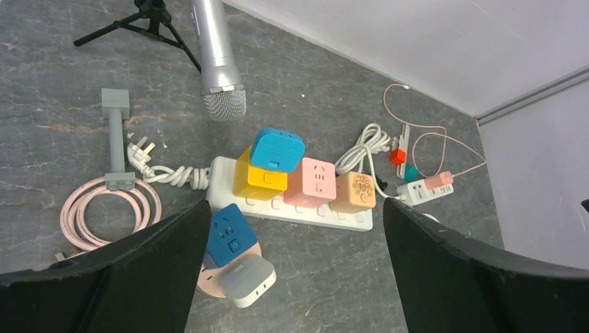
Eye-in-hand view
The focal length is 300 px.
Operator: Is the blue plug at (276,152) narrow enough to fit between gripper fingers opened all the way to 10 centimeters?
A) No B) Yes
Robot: B) Yes
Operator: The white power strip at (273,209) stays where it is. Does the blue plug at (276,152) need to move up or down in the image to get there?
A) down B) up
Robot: A) down
